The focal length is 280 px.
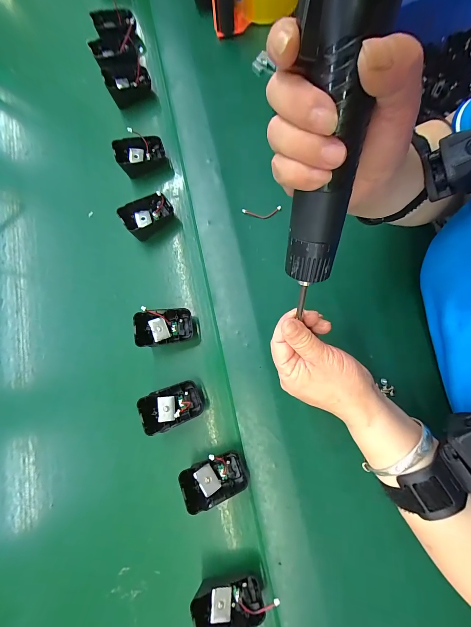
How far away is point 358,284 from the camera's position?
1.133 feet

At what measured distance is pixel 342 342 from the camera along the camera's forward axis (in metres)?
0.35

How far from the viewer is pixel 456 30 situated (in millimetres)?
736

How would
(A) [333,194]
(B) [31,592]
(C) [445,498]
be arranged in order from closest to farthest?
(A) [333,194] < (C) [445,498] < (B) [31,592]

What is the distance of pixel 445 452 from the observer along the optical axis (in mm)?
226

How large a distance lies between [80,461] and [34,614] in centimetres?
19.9

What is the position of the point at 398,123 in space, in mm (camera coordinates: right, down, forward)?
(86, -101, 150)

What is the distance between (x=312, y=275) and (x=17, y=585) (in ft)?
1.84

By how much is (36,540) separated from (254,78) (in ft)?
2.45

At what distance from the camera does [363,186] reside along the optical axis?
0.19 meters

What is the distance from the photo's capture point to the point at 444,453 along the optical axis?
225mm

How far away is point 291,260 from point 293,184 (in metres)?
0.05

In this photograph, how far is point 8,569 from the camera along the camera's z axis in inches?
15.18

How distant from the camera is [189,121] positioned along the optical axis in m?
0.42

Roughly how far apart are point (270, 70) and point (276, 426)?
518mm

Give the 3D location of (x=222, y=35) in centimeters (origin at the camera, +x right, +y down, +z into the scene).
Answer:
(-2.1, -43.6, 44.3)

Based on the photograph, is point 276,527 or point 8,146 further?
point 8,146

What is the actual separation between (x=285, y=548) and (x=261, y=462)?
0.282 ft

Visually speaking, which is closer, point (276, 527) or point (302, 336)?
point (302, 336)

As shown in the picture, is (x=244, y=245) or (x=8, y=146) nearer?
(x=244, y=245)

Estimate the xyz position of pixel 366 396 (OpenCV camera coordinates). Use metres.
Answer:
(0.107, 0.067, 0.230)

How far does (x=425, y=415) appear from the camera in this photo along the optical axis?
0.983ft

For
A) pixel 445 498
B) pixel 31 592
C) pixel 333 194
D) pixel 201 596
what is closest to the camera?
pixel 333 194
